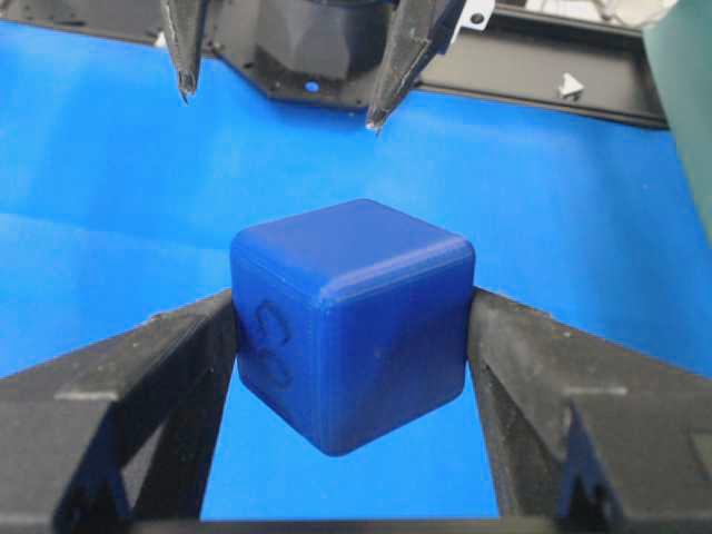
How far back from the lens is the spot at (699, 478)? Approximately 78 mm.
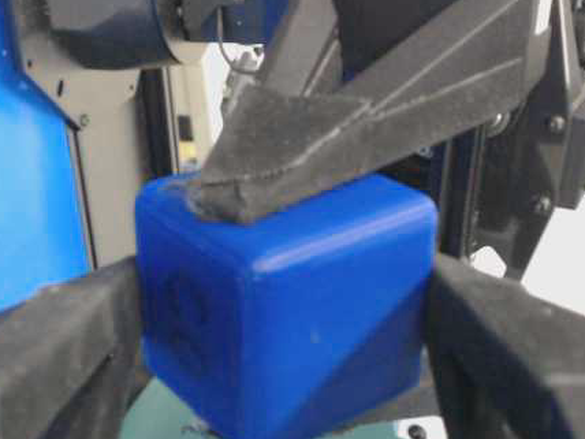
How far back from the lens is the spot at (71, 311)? Approximately 122 mm.
